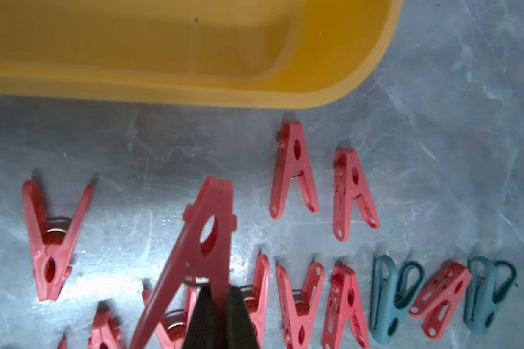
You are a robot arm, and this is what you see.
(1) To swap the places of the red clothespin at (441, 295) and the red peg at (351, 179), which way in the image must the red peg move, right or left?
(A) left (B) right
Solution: B
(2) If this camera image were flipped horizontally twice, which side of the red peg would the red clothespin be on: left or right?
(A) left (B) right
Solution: B
